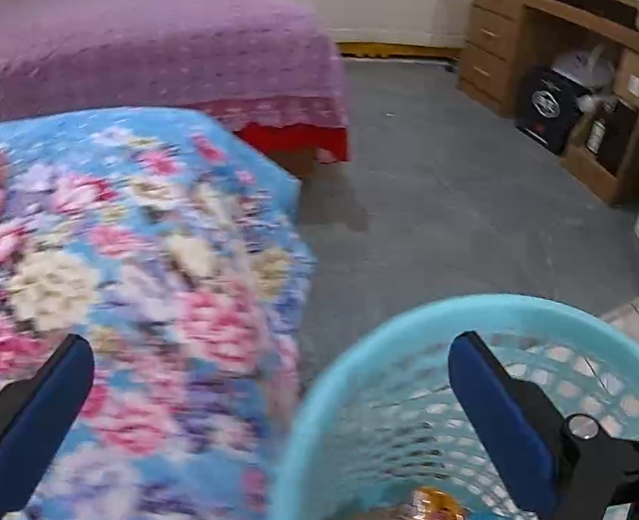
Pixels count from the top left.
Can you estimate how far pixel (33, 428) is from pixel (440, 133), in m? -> About 1.749 m.
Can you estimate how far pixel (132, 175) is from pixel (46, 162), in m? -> About 0.092 m.
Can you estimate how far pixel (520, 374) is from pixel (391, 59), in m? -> About 2.507 m.
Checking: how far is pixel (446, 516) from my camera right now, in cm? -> About 31.1 cm.
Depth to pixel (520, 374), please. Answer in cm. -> About 27.2 cm.
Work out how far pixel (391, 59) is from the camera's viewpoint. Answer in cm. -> About 240.7 cm.
